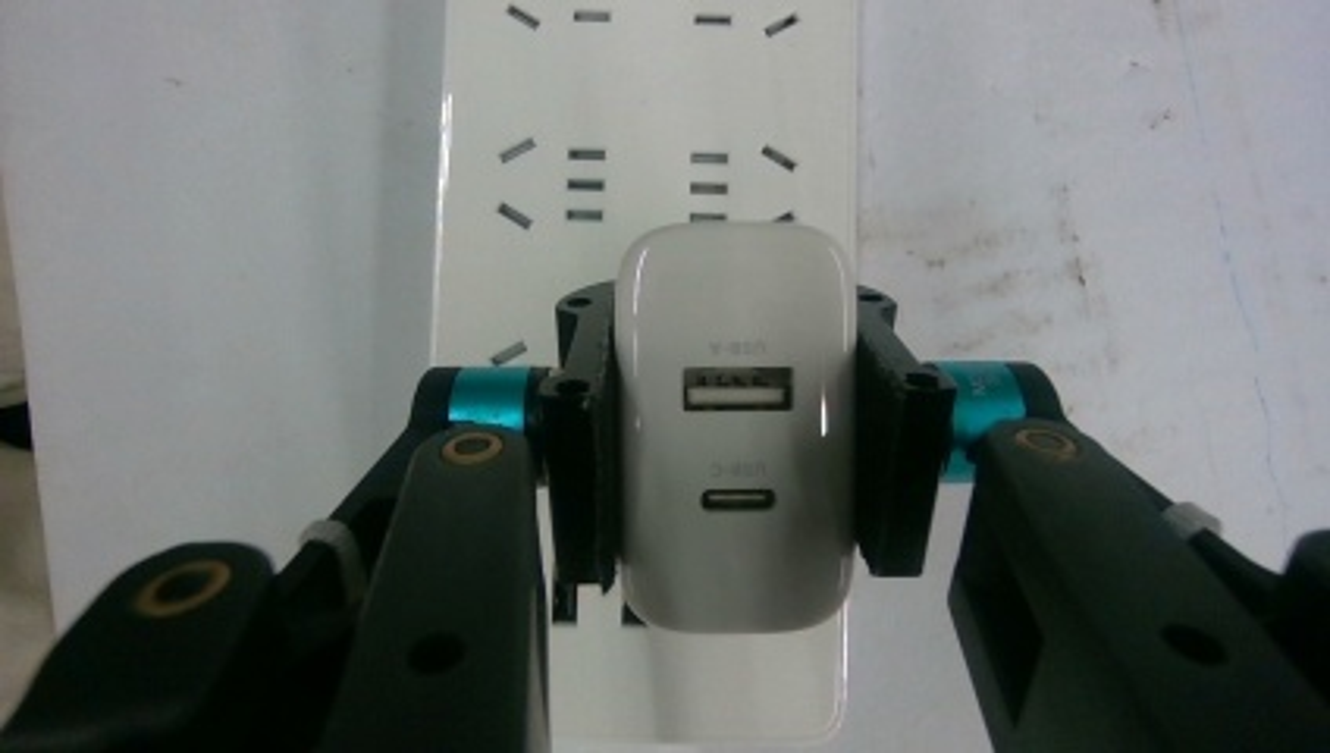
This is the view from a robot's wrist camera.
Prompt: Is the charger more than 2 cm in width?
Response: Yes

Prompt: Would you say the charger or the power strip at column 647, row 114 is farther from the camera?
Response: The power strip

Prompt: How long is the charger? (in cm)
Response: About 5.8 cm

